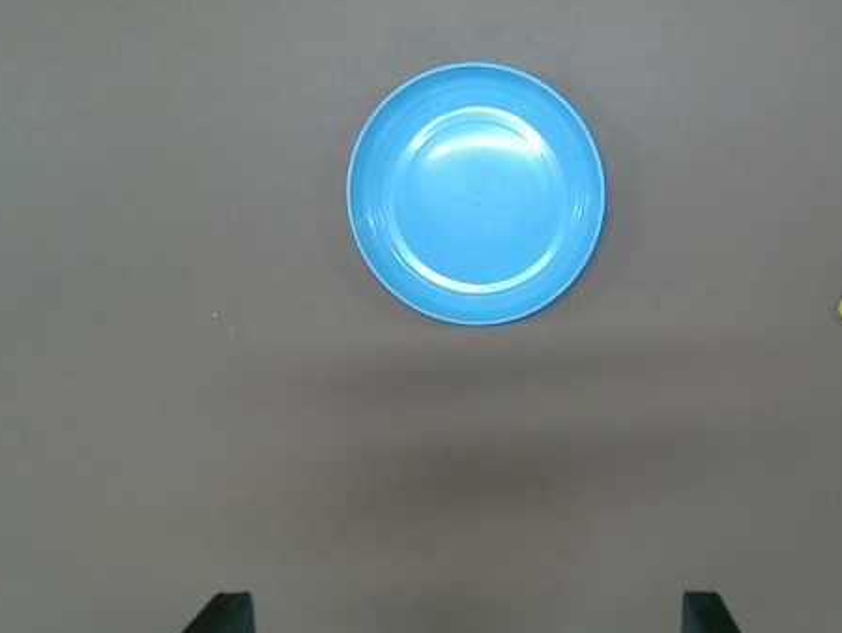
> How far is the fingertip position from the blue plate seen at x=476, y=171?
0.444 metres
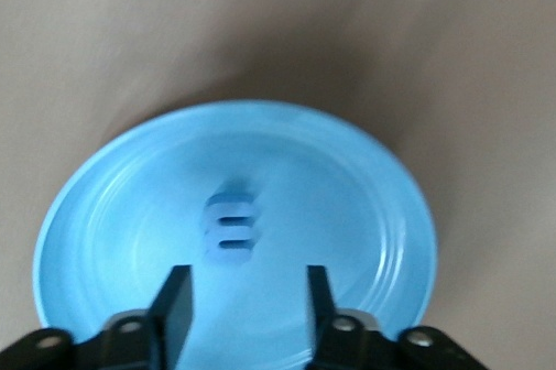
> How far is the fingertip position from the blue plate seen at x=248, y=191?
0.057 metres
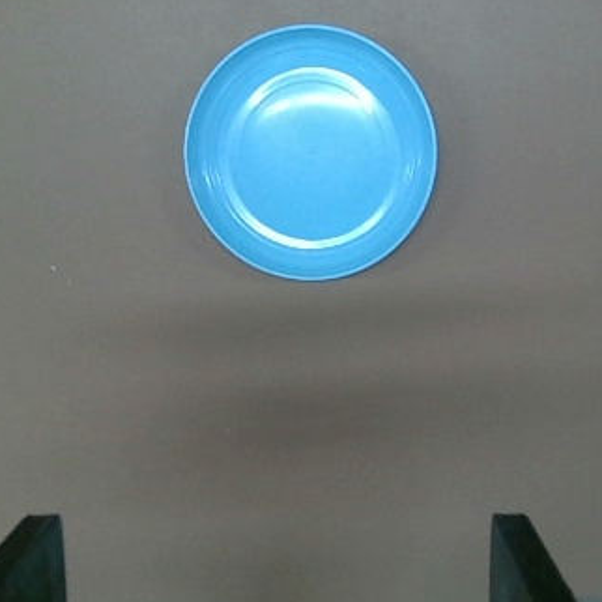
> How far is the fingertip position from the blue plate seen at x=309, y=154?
0.439 metres
